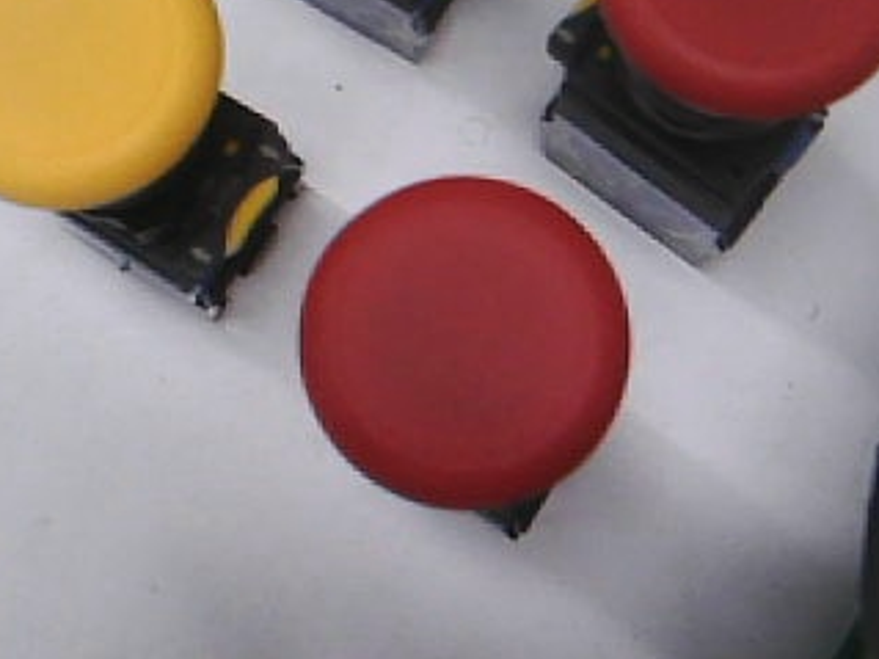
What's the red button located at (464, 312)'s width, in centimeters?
Best guess: 3.8 centimeters.
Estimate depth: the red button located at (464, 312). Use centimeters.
Approximately 15.4 centimeters.
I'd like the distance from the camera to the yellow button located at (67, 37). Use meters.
I'd estimate 0.164 meters.
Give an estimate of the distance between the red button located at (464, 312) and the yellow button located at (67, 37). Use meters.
roughly 0.059 meters
